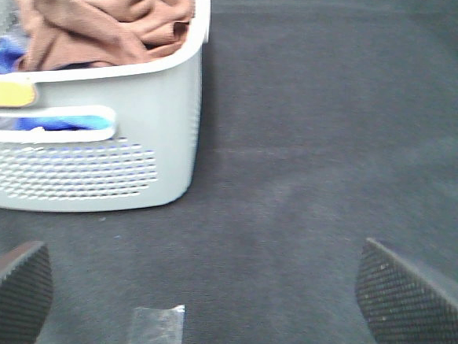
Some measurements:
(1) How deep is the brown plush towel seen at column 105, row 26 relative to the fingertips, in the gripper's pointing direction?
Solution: 0.38 meters more.
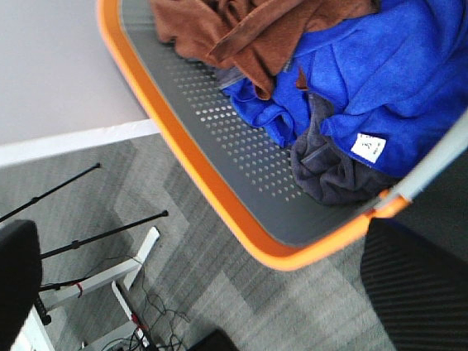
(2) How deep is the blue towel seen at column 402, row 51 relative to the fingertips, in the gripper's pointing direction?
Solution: 0.25 meters more.
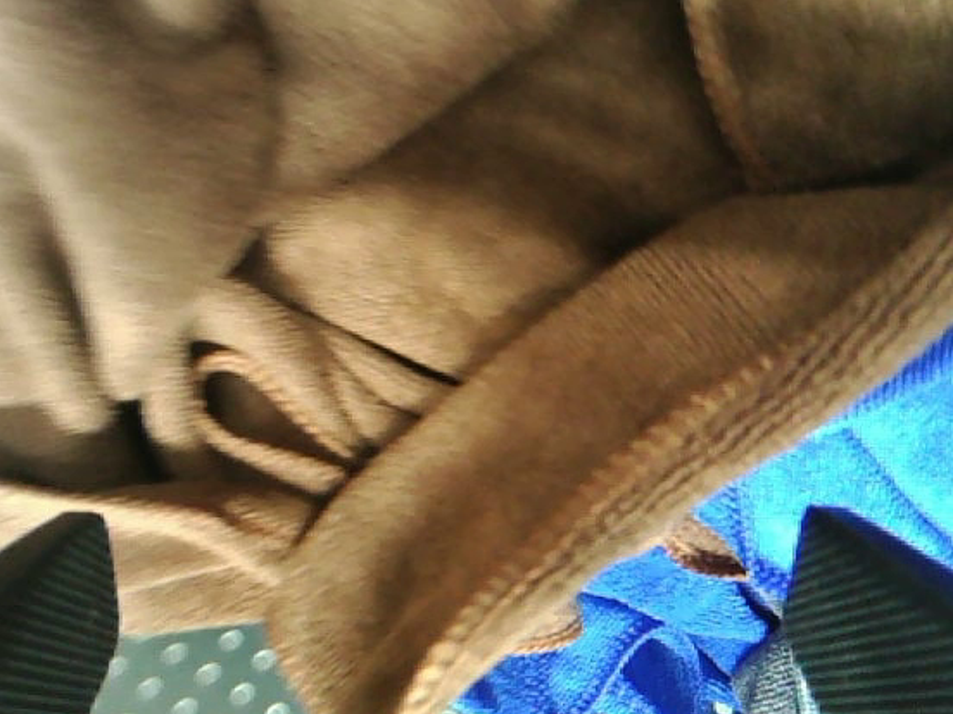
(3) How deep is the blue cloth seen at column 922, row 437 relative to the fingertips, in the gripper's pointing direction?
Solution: 0.03 meters more.
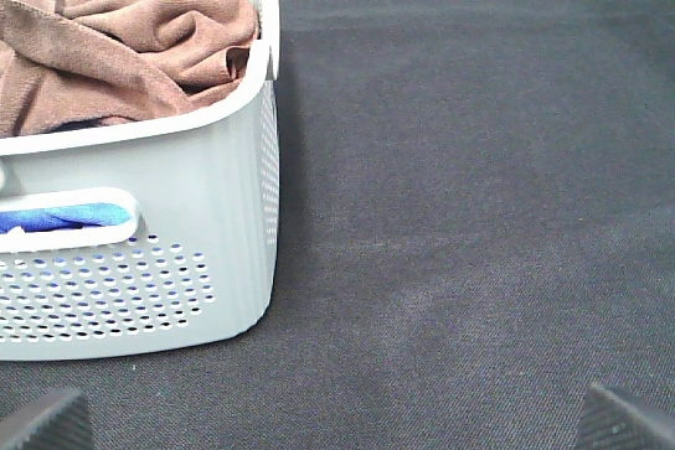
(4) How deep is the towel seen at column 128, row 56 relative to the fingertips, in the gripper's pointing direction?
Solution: 0.37 meters more.
